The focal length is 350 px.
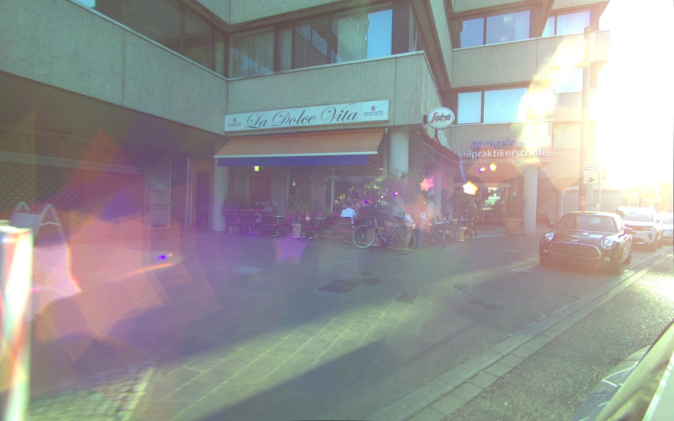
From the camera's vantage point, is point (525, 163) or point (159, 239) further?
point (525, 163)

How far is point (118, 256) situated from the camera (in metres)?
7.18

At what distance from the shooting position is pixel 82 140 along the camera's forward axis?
11.1m

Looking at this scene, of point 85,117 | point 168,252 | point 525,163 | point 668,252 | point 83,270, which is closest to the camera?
point 83,270

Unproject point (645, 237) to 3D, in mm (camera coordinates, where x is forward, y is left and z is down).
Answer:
(13431, -12039, 1141)

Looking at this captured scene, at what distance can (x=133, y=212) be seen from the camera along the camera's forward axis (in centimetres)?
1493

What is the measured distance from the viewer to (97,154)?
1146 cm

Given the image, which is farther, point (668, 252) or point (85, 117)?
point (668, 252)

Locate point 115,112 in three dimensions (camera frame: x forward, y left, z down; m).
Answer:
(9.72, 6.06, -2.53)

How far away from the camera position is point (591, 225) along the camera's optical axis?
9.15 metres

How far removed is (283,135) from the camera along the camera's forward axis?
39.2 ft

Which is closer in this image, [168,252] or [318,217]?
[168,252]

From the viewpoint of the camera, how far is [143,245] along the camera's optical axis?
884 cm

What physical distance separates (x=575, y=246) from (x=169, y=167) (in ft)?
45.6

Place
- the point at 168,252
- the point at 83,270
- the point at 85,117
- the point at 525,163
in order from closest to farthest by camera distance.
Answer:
the point at 83,270, the point at 168,252, the point at 85,117, the point at 525,163

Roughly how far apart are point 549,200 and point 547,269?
34691mm

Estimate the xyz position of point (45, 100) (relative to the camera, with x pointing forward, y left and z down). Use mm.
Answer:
(8480, 6990, -2482)

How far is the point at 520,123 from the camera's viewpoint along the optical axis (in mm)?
17288

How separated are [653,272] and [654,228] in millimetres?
7060

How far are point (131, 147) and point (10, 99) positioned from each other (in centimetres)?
442

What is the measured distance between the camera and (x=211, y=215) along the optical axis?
14392 millimetres

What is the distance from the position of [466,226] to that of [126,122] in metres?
12.0

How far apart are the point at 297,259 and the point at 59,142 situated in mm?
8481
